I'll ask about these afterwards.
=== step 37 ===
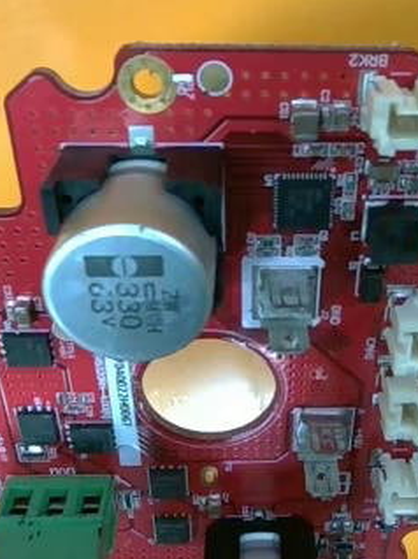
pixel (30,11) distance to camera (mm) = 111
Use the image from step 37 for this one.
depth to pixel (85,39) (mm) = 114
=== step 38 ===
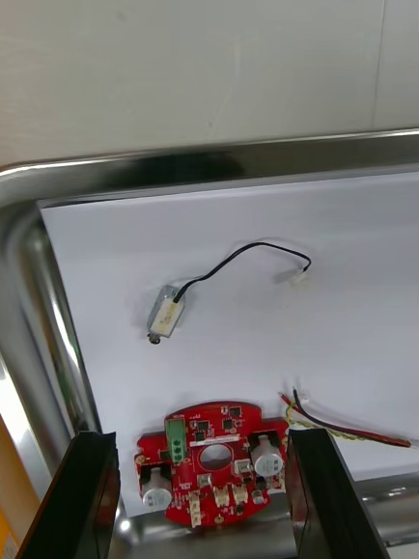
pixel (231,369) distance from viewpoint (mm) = 201
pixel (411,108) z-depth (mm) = 152
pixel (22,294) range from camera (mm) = 155
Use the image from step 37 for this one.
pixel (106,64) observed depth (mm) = 115
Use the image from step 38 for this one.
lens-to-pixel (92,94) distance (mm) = 136
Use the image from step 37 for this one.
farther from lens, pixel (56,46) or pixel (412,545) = pixel (412,545)
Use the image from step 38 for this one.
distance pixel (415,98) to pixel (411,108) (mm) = 4
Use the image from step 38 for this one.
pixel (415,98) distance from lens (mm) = 150
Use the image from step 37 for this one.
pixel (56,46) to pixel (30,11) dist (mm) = 6
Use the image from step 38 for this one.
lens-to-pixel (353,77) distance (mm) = 144
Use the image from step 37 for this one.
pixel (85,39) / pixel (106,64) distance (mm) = 5
